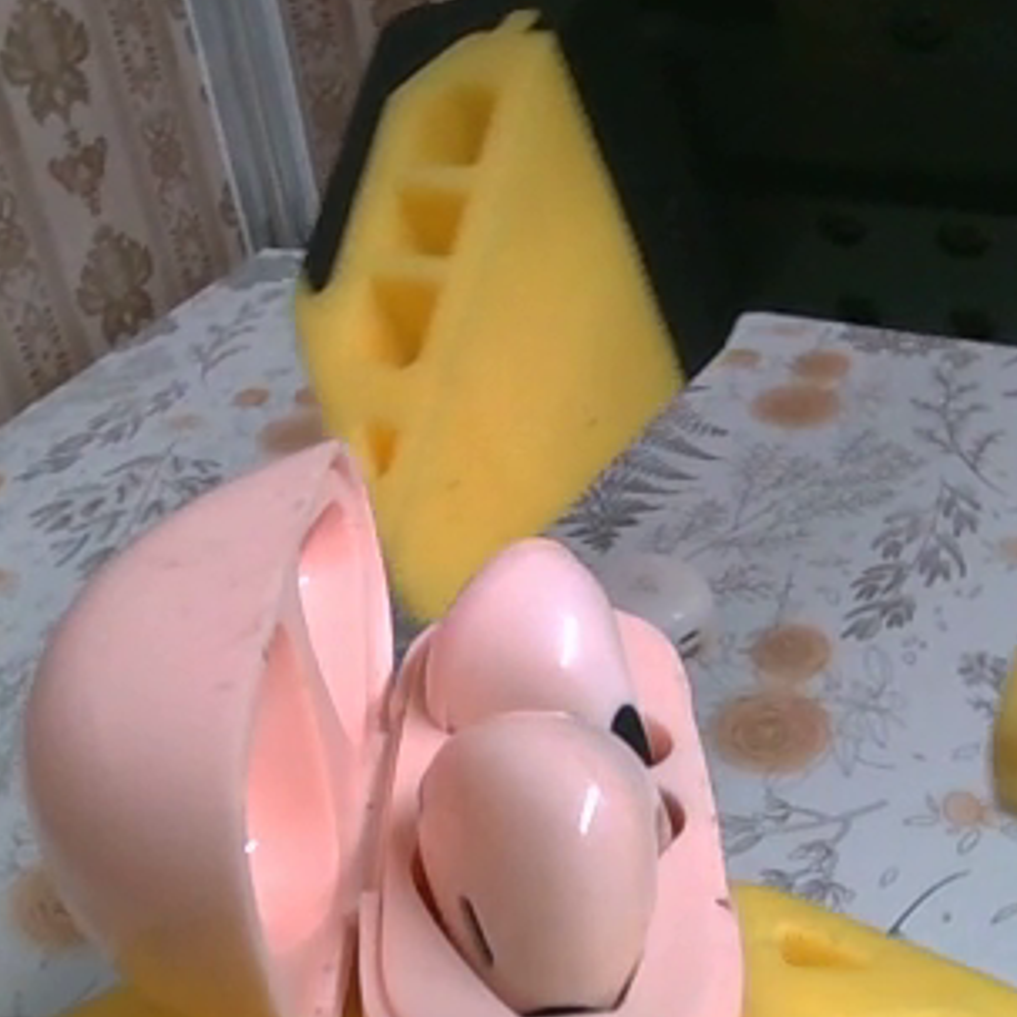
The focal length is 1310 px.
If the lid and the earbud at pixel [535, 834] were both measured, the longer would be the lid.
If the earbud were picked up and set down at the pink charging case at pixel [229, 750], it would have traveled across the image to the left.
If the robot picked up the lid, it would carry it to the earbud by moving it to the right in the frame.
